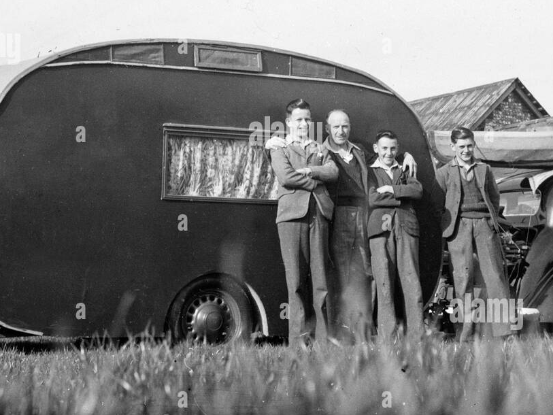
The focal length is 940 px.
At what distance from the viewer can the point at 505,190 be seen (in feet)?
30.7

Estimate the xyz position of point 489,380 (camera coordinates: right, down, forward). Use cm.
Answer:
(115, 93, 507)

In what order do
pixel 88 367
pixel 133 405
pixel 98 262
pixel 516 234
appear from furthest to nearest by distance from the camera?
pixel 516 234 > pixel 98 262 > pixel 88 367 > pixel 133 405

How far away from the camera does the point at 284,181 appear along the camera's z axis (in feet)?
23.9

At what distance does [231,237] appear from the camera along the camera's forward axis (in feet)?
25.7

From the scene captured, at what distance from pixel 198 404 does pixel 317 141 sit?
3.37m

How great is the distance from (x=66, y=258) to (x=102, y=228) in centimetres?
37

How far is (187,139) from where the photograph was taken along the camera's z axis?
779cm

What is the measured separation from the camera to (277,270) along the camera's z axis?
7957 mm

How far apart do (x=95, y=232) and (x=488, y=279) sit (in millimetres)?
3243

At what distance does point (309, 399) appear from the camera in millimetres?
4909

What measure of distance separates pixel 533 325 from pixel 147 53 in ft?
13.3

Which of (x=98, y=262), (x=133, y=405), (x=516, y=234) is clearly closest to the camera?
(x=133, y=405)

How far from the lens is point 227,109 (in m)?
7.92

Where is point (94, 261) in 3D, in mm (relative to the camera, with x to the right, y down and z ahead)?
(-1410, 419, 7305)

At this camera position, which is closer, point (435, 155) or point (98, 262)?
point (98, 262)

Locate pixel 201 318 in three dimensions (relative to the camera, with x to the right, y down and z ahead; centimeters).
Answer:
(-61, 89, 763)

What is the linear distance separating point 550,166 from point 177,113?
3.99 metres

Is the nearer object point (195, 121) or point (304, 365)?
point (304, 365)

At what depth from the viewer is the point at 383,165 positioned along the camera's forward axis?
25.8 ft

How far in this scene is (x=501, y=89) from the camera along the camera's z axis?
58.5 feet

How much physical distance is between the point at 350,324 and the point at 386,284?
454 millimetres

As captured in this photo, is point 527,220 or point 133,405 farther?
point 527,220
